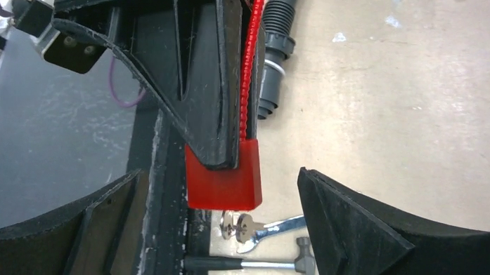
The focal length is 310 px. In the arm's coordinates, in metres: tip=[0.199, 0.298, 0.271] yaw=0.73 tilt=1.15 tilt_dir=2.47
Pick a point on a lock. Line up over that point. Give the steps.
Lock: at (223, 181)
Where the gripper would land: (223, 164)
Offset right in the picture ≈ 0.004 m
Offset up in the picture ≈ -0.009 m
Picture right, in the arm's axes = (cos(yaw), sin(yaw)) = (cos(0.73), sin(0.73)) = (0.745, 0.667)
Picture up, in the arm's axes = (-sin(yaw), cos(yaw)) = (-0.667, 0.745)
Move = offset right × picture right + offset up × picture up = 0.004 × (0.745, 0.667) + (-0.009) × (-0.667, 0.745) = (0.009, -0.004) m
Goal = tip + move = (0.199, 0.298) + (0.009, -0.004) = (0.208, 0.294) m
Length of the move = √(0.009² + (-0.004)²) = 0.010 m
Lined up before the move (within 0.02 m)? 0.010 < 0.02, so yes
